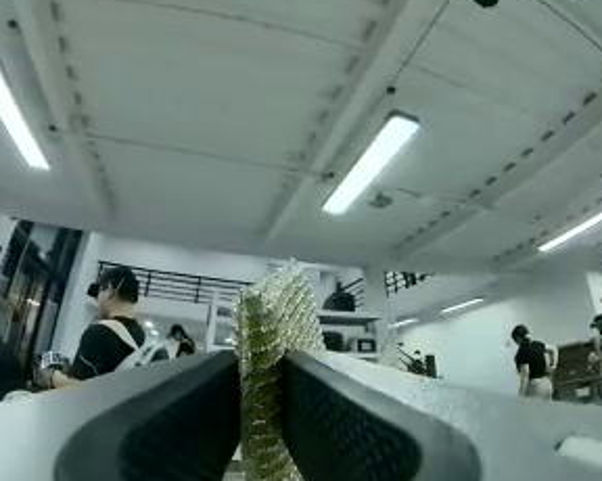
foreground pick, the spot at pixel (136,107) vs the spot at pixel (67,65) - the spot at pixel (67,65)
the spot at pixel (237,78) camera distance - 6.0 feet
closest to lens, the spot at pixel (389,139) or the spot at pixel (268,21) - the spot at pixel (268,21)
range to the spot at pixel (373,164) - 7.0 feet
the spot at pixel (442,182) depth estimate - 10.0 feet
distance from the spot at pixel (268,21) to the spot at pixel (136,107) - 3.9 feet
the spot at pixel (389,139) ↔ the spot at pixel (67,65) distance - 7.2 feet
